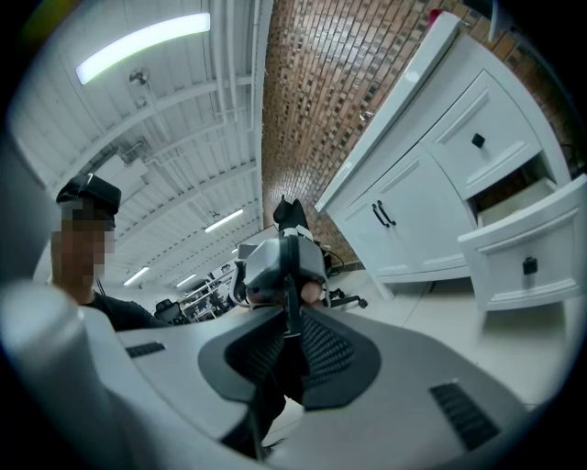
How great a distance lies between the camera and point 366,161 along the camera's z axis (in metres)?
0.455

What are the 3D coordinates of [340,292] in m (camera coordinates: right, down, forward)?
(0.434, 0.567, 1.221)

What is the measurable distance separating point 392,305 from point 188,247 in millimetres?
3889

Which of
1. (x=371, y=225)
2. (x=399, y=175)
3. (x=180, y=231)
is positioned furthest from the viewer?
(x=180, y=231)

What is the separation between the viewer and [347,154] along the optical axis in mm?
928

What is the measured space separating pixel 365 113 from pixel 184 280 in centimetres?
538.3

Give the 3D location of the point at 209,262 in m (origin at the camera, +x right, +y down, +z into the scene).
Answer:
(-2.633, 0.914, 3.850)

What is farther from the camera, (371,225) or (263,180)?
(263,180)

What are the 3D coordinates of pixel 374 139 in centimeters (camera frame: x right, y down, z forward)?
(25.0, -29.3, 35.2)

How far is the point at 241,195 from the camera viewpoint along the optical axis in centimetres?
284.5

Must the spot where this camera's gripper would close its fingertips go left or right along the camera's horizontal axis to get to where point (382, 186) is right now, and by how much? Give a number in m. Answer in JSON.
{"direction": "right", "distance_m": 0.337}

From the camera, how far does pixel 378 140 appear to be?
36.4 cm

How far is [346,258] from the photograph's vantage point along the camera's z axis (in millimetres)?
1662

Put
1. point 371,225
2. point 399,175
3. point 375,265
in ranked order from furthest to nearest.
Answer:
point 375,265 > point 371,225 > point 399,175

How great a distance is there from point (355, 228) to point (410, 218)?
11.71 inches

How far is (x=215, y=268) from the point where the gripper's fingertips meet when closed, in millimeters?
4616

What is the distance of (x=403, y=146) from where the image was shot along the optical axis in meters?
0.321

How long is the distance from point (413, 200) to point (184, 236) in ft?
11.862

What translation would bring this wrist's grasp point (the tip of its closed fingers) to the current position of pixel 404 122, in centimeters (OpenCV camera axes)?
(32.4, -37.0, 16.6)

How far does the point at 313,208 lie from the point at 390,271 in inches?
47.52

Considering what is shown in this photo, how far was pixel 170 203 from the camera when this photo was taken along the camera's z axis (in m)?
1.790

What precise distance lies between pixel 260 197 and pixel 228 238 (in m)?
1.606

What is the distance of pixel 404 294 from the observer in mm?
656

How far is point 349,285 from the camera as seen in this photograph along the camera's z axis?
129.9 cm

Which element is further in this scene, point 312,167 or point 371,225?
point 312,167

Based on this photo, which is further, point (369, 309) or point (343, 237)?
point (343, 237)

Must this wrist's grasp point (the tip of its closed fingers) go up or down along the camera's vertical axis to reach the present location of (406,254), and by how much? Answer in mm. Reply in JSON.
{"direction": "down", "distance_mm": 44}
